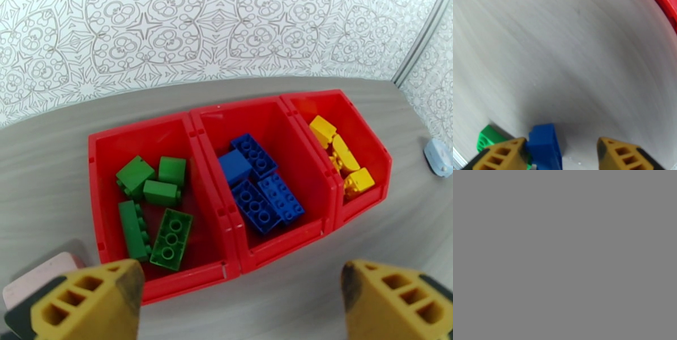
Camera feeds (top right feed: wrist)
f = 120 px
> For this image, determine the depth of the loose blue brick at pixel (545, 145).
7.0 centimetres.
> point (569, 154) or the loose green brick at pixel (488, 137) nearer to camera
The loose green brick at pixel (488, 137).
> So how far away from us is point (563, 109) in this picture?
10.4 centimetres.
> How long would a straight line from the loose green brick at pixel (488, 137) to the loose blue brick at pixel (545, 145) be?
6.7 centimetres.
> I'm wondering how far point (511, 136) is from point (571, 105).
7.3 centimetres.
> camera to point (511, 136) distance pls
10.7 centimetres.
